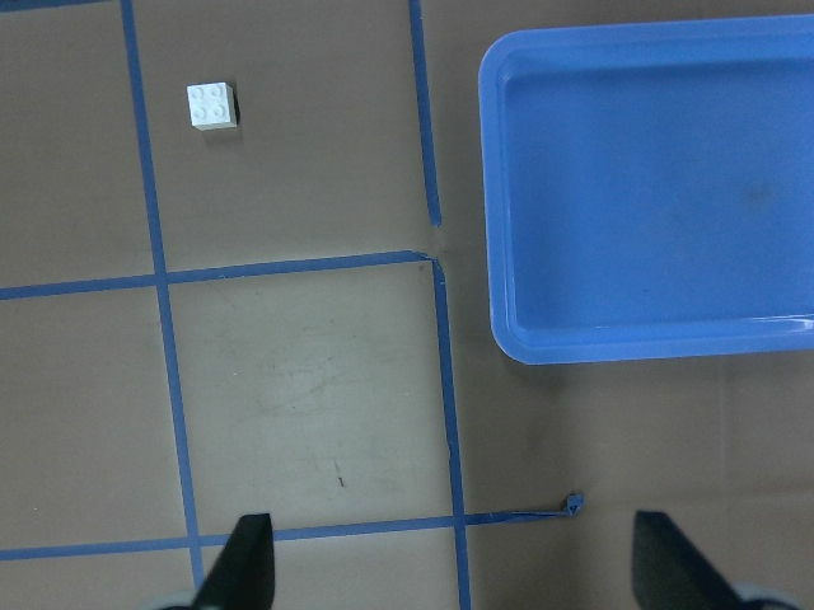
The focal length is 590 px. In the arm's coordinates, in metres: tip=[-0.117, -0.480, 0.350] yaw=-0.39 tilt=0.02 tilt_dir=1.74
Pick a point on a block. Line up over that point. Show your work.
Block: pixel (210, 98)
Going straight down, the gripper lands at: (429, 337)
Offset right in the picture ≈ -0.178 m
Offset up in the picture ≈ 0.201 m
Picture right, in the arm's axes = (cos(yaw), sin(yaw)) = (cos(-0.39), sin(-0.39)) = (0.925, -0.380)
Picture up, in the arm's axes = (-sin(yaw), cos(yaw)) = (0.380, 0.925)
Move = offset right × picture right + offset up × picture up = -0.178 × (0.925, -0.380) + 0.201 × (0.380, 0.925) = (-0.088, 0.254) m
Target = tip + move = (-0.117, -0.480) + (-0.088, 0.254) = (-0.205, -0.226) m
Distance to move = √((-0.088)² + 0.254²) = 0.269 m
Lined up before moving (within 0.02 m)? 0.269 ≥ 0.02, so no
